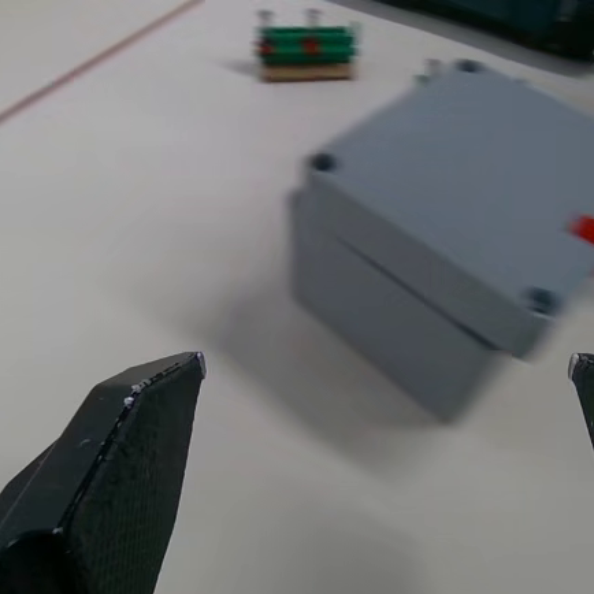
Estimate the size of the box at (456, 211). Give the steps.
Physical size ≈ 9.7 cm
Edge pixels: (348, 342), (551, 97)
Size in the image = √((551 - 348)² + (342 - 97)²) = 318 px
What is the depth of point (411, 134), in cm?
15.0
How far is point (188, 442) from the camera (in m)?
0.092
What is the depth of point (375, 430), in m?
0.164
